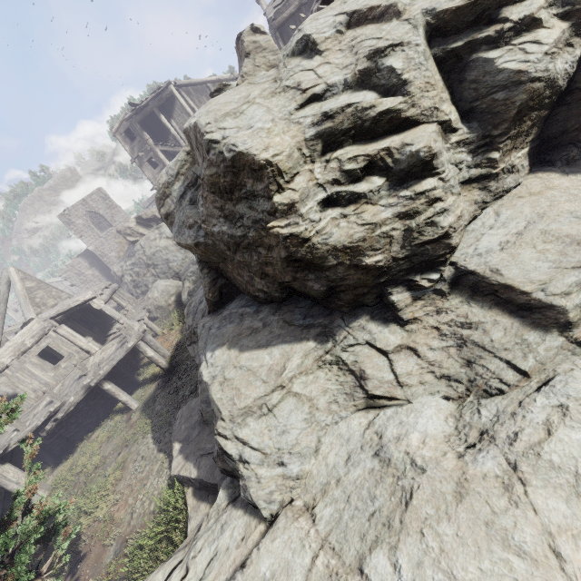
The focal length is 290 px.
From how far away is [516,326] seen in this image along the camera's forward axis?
384 centimetres

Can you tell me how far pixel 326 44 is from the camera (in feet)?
14.0

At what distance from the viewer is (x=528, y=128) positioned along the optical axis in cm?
423

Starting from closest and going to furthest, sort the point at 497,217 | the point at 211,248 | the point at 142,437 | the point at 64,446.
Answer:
the point at 497,217
the point at 211,248
the point at 142,437
the point at 64,446

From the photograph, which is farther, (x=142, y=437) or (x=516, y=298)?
(x=142, y=437)

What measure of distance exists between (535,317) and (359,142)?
3283mm

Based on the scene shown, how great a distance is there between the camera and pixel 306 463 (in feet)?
14.4

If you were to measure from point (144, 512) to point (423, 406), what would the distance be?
8.57m

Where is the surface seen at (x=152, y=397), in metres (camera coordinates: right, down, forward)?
(-6.44, 4.97, 13.52)

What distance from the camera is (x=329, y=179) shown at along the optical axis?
161 inches

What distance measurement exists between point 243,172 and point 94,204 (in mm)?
39877

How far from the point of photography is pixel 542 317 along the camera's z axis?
3.69 metres

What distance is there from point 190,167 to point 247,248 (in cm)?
270

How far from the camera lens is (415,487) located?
10.9 ft

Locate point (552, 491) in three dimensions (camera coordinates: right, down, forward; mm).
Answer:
(2439, 1872, 2705)

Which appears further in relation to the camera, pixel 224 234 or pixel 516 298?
pixel 224 234

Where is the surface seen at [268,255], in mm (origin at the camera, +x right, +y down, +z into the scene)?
(-358, -563, 4680)

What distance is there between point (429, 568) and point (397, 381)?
206 cm

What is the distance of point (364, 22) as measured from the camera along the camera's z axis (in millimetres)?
4121

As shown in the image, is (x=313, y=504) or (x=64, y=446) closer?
(x=313, y=504)

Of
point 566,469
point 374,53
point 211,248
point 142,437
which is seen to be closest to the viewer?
point 566,469

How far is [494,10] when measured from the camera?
12.0 feet

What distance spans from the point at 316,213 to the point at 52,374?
1623 centimetres
